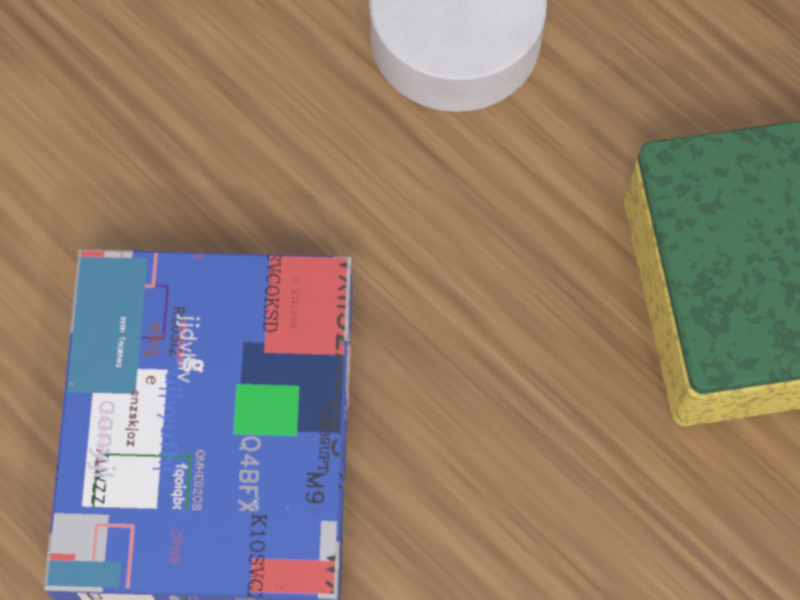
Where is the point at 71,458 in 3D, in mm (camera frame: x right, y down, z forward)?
(-83, 40, 432)

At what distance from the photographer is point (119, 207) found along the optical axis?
488 mm

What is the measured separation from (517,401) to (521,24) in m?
0.108

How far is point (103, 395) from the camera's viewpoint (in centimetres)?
43.8

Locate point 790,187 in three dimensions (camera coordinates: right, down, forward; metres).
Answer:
(0.103, -0.030, 0.453)

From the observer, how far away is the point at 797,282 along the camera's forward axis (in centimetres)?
44.3

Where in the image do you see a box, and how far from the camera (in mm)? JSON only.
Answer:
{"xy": [203, 428], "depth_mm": 435}

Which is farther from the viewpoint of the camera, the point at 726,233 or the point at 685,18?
the point at 685,18

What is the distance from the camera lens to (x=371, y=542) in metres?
0.454

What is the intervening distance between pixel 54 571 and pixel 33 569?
0.031 metres

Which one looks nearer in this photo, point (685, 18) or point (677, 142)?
point (677, 142)

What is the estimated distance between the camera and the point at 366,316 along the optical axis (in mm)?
476

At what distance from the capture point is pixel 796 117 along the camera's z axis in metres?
0.500

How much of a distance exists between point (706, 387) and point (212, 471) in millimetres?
127

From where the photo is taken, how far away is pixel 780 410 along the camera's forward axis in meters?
0.464

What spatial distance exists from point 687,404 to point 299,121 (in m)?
0.140

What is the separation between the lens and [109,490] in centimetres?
42.9
